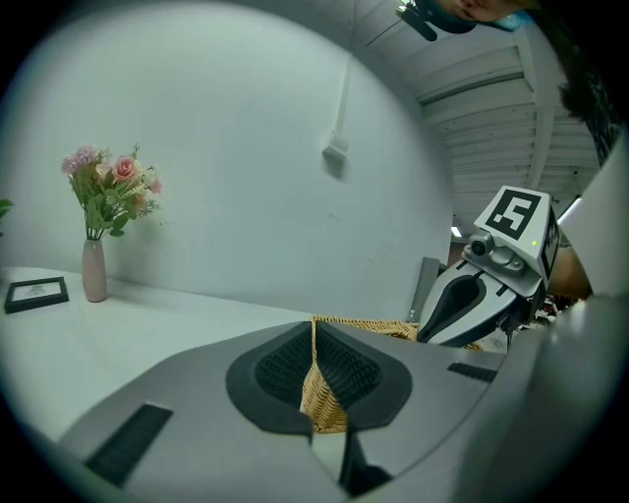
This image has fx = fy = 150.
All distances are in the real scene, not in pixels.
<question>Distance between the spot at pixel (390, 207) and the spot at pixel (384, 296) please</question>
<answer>~20.4 inches.</answer>
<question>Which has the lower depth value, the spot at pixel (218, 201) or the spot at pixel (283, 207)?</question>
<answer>The spot at pixel (218, 201).</answer>
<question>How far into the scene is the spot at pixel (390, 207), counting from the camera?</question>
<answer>~29.9 inches.</answer>
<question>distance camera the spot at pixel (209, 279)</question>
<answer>~14.9 inches.</answer>
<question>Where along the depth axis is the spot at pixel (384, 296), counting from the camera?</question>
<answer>~32.5 inches.</answer>
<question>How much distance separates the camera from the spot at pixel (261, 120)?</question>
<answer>~15.2 inches.</answer>
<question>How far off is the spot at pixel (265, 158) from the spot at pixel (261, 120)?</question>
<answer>~5.8 inches.</answer>
